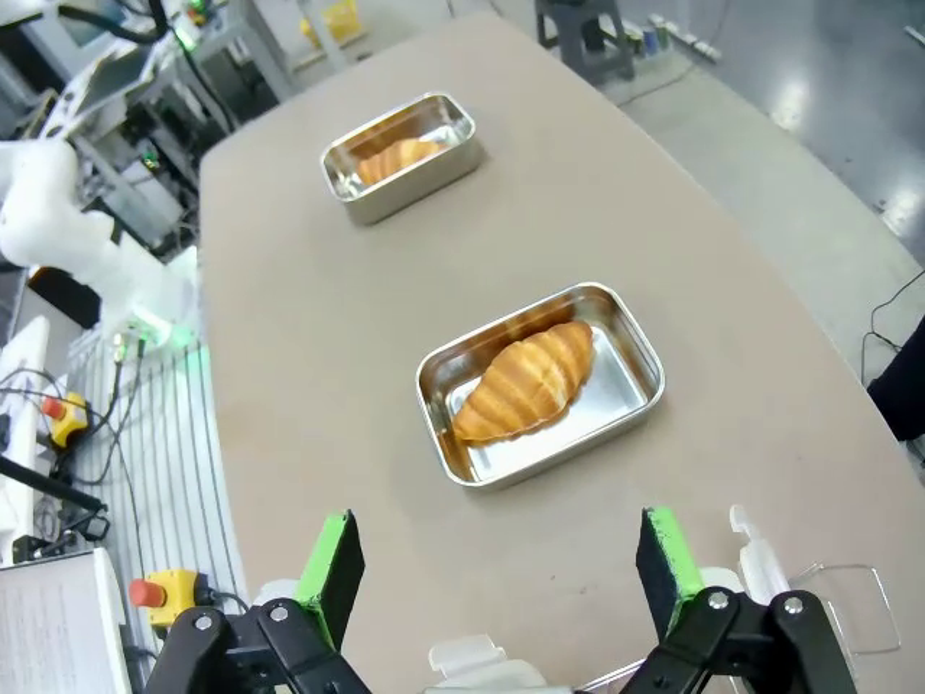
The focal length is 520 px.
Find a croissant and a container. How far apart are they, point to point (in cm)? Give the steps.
Croissant: pixel (535, 376), depth ≈ 41.7 cm
Container: pixel (625, 386), depth ≈ 43.4 cm
Offset across the image ≈ 8.2 cm
Depth offset = 43.4 - 41.7 = 1.7 cm
Total distance = √(offset across the image² + depth offset²) = √(8.2² + 1.7²) = 8.4 cm
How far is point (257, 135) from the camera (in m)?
0.810
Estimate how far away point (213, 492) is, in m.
0.674
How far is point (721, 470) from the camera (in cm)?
38.1
